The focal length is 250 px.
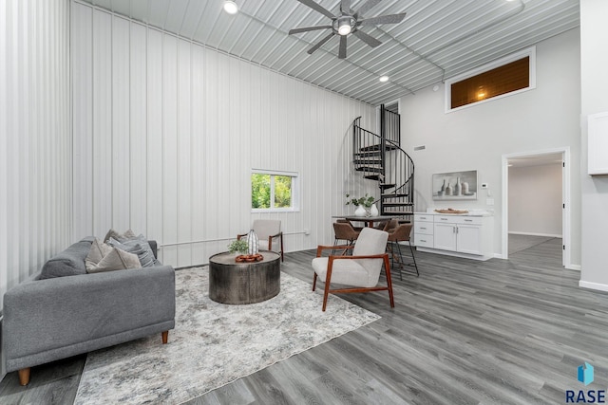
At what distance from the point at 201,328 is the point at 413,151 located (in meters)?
6.87

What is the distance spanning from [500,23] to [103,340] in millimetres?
7005

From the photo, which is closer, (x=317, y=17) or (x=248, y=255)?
(x=248, y=255)

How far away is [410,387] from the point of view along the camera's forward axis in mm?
1668

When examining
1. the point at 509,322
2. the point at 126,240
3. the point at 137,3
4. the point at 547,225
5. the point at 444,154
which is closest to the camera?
the point at 509,322

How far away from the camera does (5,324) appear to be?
1554mm

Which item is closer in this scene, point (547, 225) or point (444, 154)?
point (444, 154)

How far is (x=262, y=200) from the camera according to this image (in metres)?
5.76

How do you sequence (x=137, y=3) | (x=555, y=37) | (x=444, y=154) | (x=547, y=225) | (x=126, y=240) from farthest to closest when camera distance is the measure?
(x=547, y=225) → (x=444, y=154) → (x=555, y=37) → (x=137, y=3) → (x=126, y=240)

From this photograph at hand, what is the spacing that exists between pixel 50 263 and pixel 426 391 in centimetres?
284

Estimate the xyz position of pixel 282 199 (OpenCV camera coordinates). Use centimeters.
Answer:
(-54, -7, 614)

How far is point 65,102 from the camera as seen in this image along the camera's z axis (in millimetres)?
3348

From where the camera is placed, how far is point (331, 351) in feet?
6.79

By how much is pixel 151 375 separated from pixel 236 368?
588mm

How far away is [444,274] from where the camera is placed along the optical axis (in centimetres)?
425

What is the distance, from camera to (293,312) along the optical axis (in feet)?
9.07

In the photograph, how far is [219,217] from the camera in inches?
196

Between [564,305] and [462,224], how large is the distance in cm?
268

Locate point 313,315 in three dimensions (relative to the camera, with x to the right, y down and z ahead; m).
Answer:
(0.11, 1.25, 2.71)

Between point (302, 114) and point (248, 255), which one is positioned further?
point (302, 114)

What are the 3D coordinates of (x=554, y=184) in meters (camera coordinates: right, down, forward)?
(8.74, -0.63, 8.55)

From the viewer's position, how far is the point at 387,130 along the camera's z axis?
7.54m

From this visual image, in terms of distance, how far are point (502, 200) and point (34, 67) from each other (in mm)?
7691
